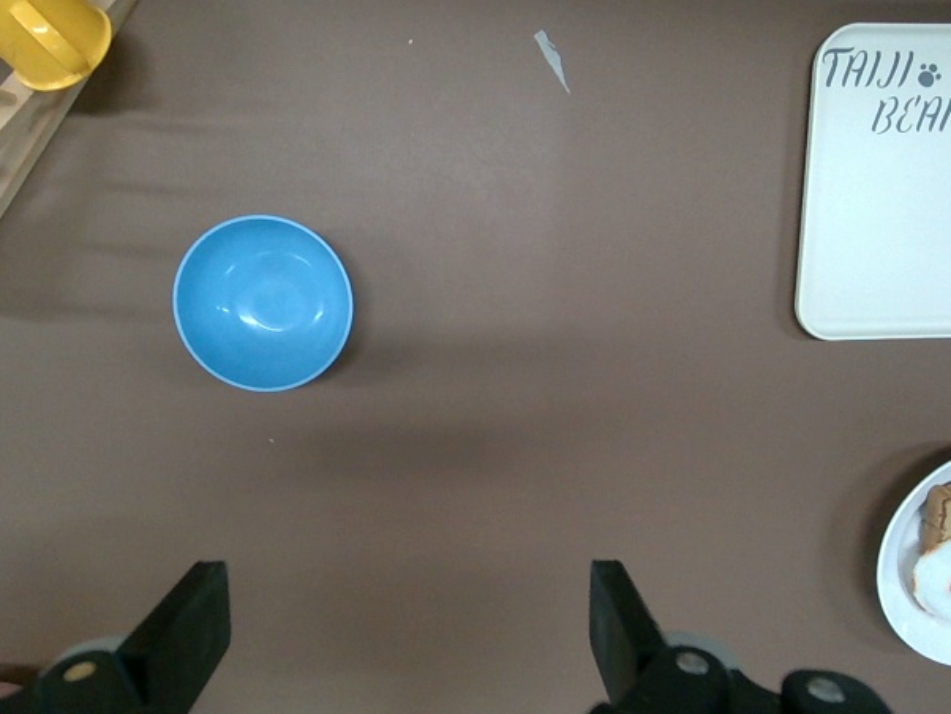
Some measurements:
| Up/down to aim the gripper at the blue bowl at (261,296) (camera frame) | Up. |
| the blue bowl at (261,296) along-axis offset from fingertips | 34.5 cm. |
| lateral move to align with the blue bowl at (261,296) | 14.6 cm left. |
